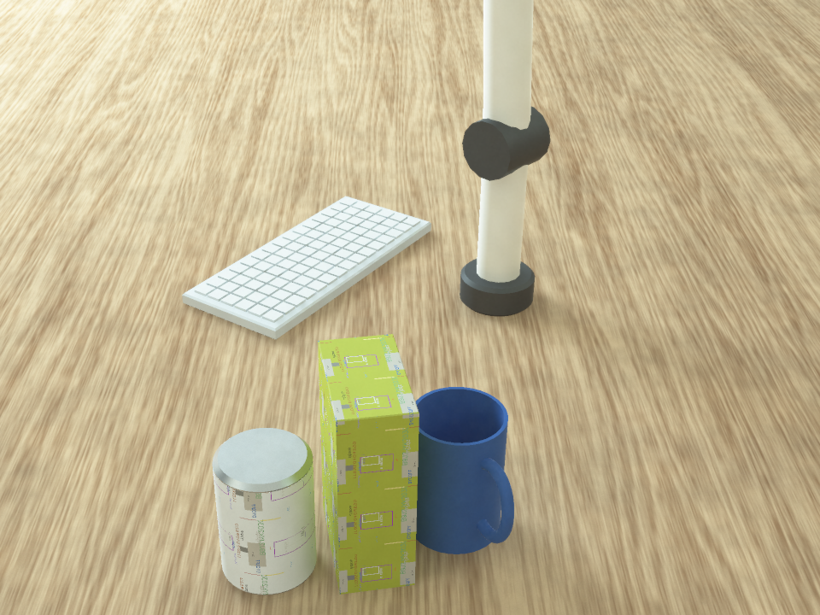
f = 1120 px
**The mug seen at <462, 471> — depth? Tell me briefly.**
The depth of the mug seen at <462, 471> is 33.6 inches.

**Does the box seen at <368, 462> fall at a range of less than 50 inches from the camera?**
Yes.

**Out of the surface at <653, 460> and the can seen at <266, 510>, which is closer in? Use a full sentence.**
Of the surface at <653, 460> and the can seen at <266, 510>, the lower depth value goes to the can seen at <266, 510>.

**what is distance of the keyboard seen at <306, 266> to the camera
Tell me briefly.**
The depth of the keyboard seen at <306, 266> is 49.7 inches.

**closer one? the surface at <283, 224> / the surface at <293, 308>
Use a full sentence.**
In this photo, of the surface at <283, 224> and the surface at <293, 308>, the one closer to the camera is the surface at <293, 308>.

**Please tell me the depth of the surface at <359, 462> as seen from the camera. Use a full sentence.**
The distance between the lens and the surface at <359, 462> is 31.3 inches.

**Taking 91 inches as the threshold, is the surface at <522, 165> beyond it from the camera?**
No.

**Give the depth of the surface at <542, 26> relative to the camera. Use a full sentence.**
The range from the camera to the surface at <542, 26> is 82.7 inches.

